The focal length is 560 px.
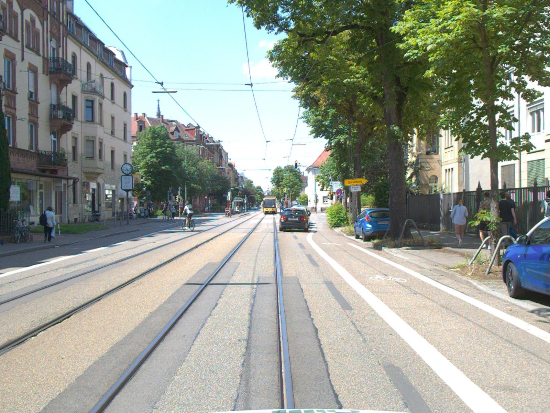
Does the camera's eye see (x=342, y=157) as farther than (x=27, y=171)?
Yes

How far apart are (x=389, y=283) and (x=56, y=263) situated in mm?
9625

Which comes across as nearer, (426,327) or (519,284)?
(426,327)

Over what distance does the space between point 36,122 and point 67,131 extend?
4.47 metres

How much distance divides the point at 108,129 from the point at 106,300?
169ft

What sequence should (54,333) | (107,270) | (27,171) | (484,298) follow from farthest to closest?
(27,171) > (107,270) > (484,298) > (54,333)

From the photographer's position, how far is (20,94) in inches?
1483

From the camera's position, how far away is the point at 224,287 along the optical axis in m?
10.5

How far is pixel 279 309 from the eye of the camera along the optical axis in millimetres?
8300

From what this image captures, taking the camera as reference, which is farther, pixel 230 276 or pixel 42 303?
pixel 230 276

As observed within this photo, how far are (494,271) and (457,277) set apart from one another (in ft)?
2.65

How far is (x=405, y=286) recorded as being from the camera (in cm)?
1078

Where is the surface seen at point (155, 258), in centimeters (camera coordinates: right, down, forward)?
(-357, 147, 1665)

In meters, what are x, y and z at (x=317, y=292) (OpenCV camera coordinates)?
(0.74, 1.45, 9.82)

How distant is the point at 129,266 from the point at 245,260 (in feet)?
10.6

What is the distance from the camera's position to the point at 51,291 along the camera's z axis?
10260 millimetres

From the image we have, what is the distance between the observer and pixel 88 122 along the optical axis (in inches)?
1979

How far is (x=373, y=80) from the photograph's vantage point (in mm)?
22169

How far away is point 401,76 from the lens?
20299 millimetres

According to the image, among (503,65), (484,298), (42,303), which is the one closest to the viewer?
(42,303)

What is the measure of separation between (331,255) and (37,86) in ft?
103

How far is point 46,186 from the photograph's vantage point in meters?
43.0

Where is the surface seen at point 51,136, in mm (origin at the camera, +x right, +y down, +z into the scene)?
(-17094, -5090, 42798)
